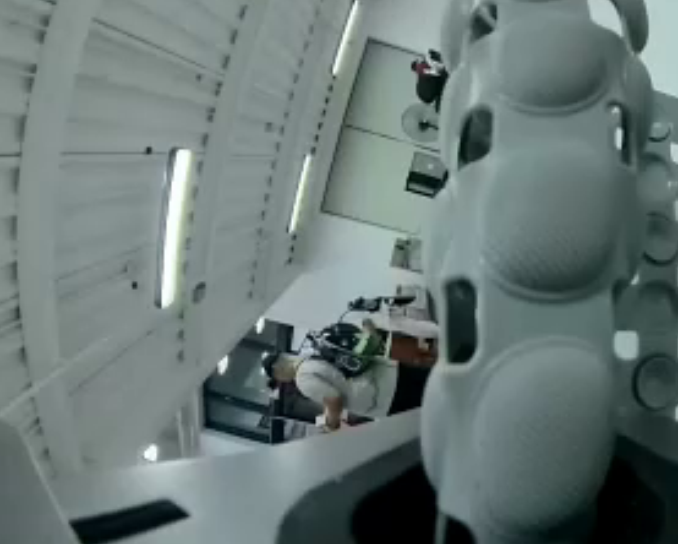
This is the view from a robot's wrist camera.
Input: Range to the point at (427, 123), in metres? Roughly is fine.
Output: Around 5.74 metres.
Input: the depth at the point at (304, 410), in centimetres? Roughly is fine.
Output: Around 867 centimetres.
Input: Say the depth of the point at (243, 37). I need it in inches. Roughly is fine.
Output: Around 123 inches.
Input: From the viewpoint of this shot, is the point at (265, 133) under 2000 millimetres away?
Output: No.
